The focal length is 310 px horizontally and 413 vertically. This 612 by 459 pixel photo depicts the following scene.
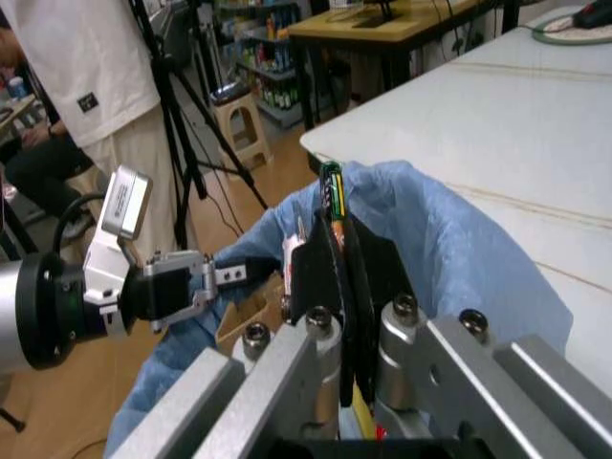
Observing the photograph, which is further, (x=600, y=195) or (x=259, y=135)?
(x=259, y=135)

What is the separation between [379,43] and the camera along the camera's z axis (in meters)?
1.281

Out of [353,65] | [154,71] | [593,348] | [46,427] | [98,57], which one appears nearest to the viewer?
[593,348]

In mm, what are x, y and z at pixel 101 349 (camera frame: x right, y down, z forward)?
(-994, 453, 1539)

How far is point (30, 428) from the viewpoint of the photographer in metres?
1.307

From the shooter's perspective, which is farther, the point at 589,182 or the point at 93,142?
the point at 93,142

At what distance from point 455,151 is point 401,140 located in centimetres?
9.6

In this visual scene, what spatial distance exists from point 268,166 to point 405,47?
4.872ft

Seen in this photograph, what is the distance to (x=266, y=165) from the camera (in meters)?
2.531

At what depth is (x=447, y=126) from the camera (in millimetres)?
525

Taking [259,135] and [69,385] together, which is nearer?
[69,385]

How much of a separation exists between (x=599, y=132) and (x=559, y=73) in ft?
0.656

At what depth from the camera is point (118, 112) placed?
0.897 m

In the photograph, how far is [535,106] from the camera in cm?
49.6

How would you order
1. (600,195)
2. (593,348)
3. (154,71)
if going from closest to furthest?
(593,348)
(600,195)
(154,71)

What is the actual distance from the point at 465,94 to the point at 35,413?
1860 mm

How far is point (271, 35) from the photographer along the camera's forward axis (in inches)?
114.80

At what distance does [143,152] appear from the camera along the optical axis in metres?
0.967

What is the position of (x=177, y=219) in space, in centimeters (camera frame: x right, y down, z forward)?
(-46.0, -2.7, 115.6)

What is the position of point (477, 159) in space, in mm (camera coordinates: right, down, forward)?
(254, -75, 439)

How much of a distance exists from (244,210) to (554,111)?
1784 millimetres

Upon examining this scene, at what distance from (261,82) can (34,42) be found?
9.052 feet

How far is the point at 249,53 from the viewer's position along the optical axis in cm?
359.4
